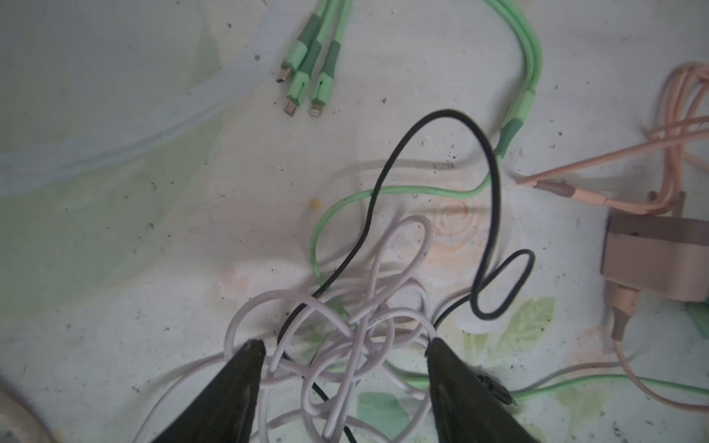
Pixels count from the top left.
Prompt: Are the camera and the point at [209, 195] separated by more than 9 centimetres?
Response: yep

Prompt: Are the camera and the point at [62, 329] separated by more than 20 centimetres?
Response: nope

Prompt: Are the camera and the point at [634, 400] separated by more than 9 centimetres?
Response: yep

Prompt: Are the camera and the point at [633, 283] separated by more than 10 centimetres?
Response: yep

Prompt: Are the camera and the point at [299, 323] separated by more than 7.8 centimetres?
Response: yep

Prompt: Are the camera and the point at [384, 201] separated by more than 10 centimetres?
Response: yep

